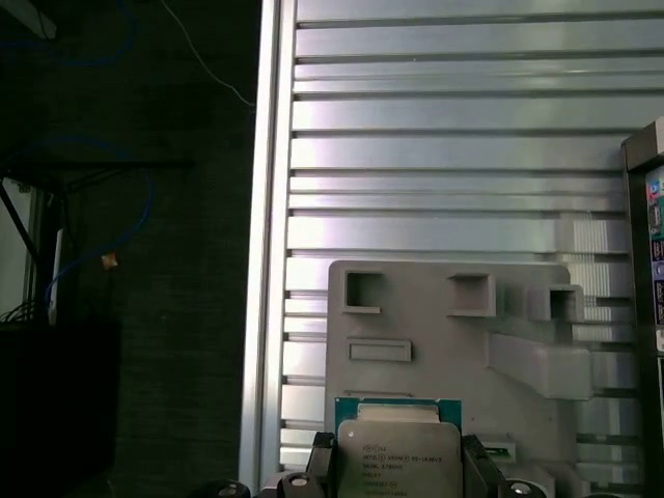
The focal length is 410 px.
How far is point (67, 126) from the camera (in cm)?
150.4
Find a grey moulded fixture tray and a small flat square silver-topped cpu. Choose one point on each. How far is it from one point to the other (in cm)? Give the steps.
Grey moulded fixture tray: at (445, 342), depth ≈ 37.6 cm
Small flat square silver-topped cpu: at (399, 454), depth ≈ 15.6 cm
Difference across the image ≈ 7.8 cm
Depth difference = 37.6 − 15.6 = 22.0 cm
Distance = √(difference across the image² + depth difference²) = √(7.8² + 22.0²) = 23.3 cm
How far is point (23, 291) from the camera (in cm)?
134.3
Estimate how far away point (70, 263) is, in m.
1.445
